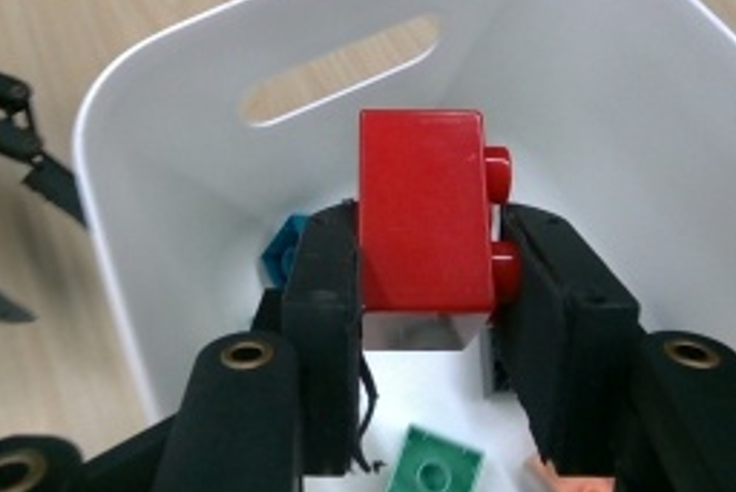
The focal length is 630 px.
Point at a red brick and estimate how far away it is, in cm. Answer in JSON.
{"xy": [426, 211], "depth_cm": 9.2}
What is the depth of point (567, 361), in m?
0.074
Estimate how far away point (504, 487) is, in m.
0.258
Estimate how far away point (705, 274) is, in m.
0.233
